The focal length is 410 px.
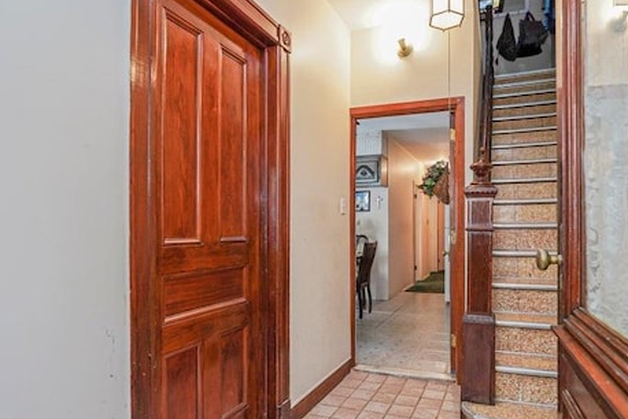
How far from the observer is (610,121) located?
769 mm

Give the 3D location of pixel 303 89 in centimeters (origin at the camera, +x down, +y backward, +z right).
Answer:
(-73, -258, -5)

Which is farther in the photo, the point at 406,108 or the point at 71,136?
the point at 406,108

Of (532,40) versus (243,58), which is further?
(532,40)

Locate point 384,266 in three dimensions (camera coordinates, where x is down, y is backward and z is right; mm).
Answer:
(855, -6066, 1072)

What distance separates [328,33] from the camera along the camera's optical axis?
295cm

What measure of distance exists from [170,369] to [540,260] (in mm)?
1430

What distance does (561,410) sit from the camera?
1019 millimetres

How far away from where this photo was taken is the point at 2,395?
3.37 feet

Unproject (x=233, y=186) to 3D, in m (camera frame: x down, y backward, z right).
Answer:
(-0.11, -2.09, -0.39)

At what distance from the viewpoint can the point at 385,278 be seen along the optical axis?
19.9 ft

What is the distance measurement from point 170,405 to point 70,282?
2.50 ft

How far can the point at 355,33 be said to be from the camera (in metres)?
3.32

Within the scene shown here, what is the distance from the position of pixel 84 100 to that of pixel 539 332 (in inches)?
94.0

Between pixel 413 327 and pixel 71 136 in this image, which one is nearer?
pixel 71 136

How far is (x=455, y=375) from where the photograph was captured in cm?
287

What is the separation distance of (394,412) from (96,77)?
7.46 ft

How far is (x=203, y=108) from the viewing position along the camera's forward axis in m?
1.89

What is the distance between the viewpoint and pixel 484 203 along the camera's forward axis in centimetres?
212

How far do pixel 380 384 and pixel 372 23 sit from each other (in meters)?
2.70

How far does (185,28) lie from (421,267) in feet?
24.8

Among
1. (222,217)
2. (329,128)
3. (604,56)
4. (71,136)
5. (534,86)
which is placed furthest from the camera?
(534,86)

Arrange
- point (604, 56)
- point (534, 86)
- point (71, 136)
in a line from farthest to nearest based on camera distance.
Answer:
point (534, 86), point (71, 136), point (604, 56)
